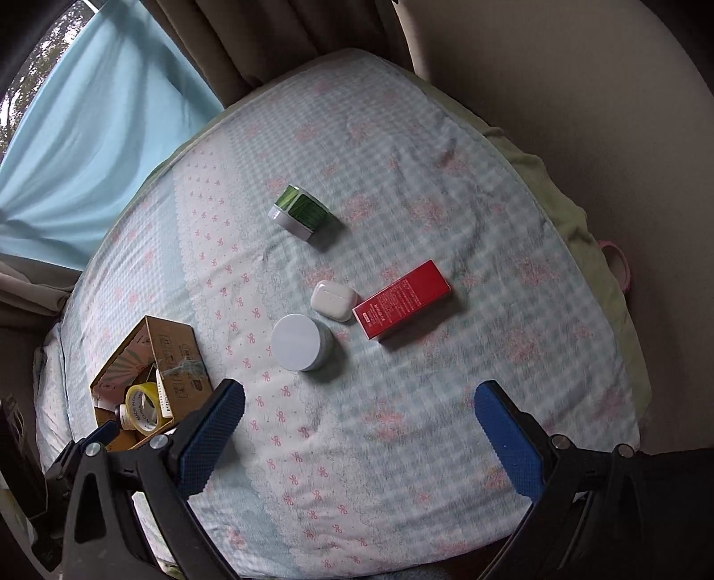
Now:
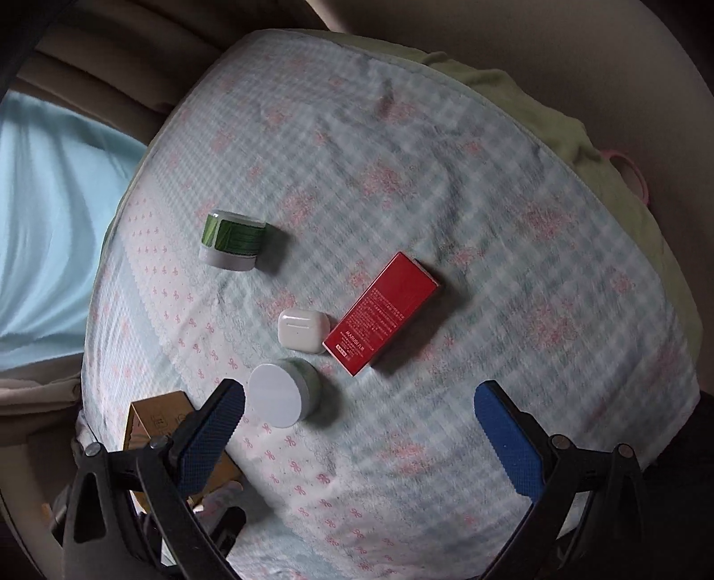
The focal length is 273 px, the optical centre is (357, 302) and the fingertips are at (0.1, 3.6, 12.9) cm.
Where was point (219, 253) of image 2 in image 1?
[290, 218]
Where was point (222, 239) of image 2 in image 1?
[297, 208]
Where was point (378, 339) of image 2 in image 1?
[398, 315]
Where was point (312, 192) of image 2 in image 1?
[373, 201]
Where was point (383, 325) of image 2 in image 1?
[404, 306]
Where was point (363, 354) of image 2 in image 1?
[383, 323]
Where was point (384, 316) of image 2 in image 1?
[407, 300]
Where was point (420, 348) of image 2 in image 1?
[422, 335]
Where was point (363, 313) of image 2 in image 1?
[392, 294]
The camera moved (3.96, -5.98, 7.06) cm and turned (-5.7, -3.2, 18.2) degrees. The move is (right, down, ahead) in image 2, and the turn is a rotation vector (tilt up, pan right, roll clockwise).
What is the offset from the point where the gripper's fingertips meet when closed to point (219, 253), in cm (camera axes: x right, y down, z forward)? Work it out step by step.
Same point in image 1: (290, 218)
Lens distortion: too large to triangulate
Depth by eye ≈ 25.1 cm
Right of the camera ≈ -14.1 cm
Down from the camera ≈ -5.0 cm
Offset = (right, down, depth) − fingertips = (-14.1, -5.0, 25.1) − (0.1, 3.6, 12.9) = (-14.2, -8.6, 12.2) cm
Between the fingers? no
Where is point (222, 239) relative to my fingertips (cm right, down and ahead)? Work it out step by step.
Same point in image 1: (297, 208)
Lens distortion: too large to triangulate
Depth by eye ≈ 24.8 cm
Right of the camera ≈ -13.6 cm
Down from the camera ≈ -6.4 cm
Offset = (right, down, depth) − fingertips = (-13.6, -6.4, 24.8) − (0.1, 3.6, 12.9) = (-13.7, -10.0, 11.9) cm
Between the fingers? no
